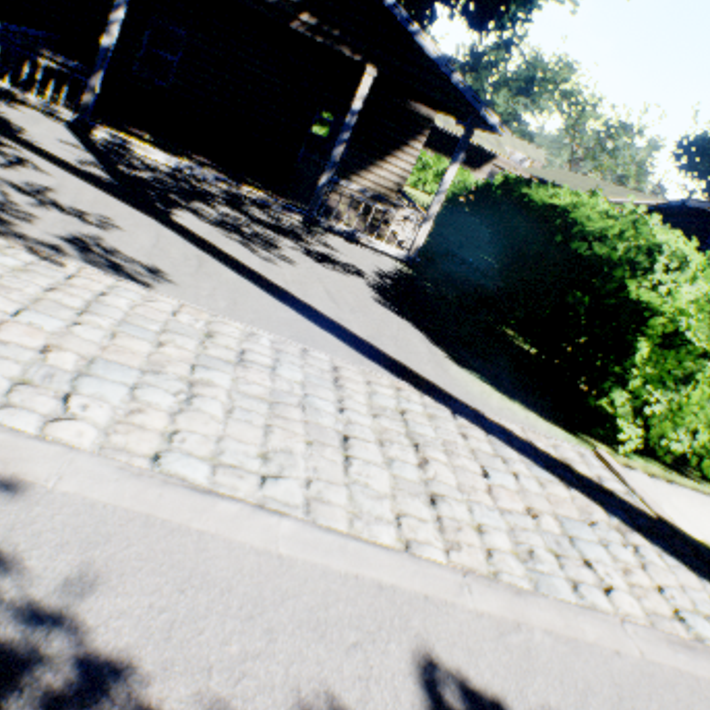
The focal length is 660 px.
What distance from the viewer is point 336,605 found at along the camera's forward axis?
3.98 metres

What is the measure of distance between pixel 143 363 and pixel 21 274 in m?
1.67

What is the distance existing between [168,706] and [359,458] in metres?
2.76

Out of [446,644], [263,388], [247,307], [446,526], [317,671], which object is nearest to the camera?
[317,671]

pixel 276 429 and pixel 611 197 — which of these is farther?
pixel 611 197

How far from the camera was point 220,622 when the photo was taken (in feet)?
11.6

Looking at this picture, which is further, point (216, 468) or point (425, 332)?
point (425, 332)

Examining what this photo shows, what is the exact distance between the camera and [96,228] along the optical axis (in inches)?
328

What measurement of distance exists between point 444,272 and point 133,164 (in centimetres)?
759

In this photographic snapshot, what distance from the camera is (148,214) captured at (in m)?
9.89

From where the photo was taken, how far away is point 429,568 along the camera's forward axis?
4666 millimetres

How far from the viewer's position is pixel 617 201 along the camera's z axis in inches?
1930

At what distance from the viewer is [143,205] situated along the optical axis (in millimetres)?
10215

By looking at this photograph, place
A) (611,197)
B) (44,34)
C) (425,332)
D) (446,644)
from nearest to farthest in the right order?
(446,644), (425,332), (44,34), (611,197)

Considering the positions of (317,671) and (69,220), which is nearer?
(317,671)

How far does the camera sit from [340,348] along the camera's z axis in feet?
26.4

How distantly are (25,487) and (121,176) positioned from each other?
8623mm

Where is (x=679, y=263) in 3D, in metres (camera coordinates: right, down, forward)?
(4.51, -1.28, 8.77)

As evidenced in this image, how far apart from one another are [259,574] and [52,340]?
258 cm

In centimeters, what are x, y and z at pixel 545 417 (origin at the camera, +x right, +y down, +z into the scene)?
(261, 81, 895)

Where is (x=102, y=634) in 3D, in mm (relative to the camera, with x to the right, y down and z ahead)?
(-1121, 1237, 3217)

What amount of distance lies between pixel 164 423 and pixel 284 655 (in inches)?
77.8

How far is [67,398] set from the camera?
4692 millimetres
